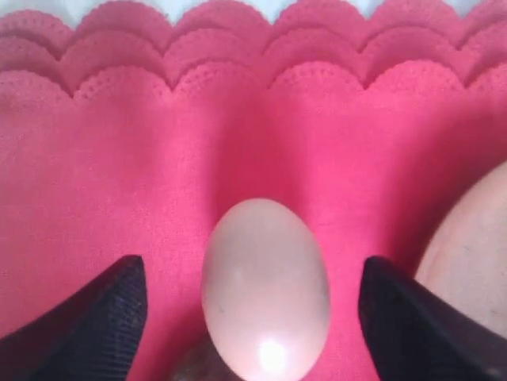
gripper to the red cloth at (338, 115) move?? left right up down fwd back
In cm, please. Number only. Use signs: + is right and down and forward. -> 3.2, -4.2, 4.7
Determine the left-right offset of the smooth egg at (266, 286) from the fingertips. In cm, please. Number only. Count right as positive. -> 0.2
In this image, is the round matte brown plate at (463, 265) less than 17 cm from the tips of the fingers? -> Yep
How far into the scene is the smooth egg at (266, 286), counting from the camera, in cm? Number only. -> 10.8
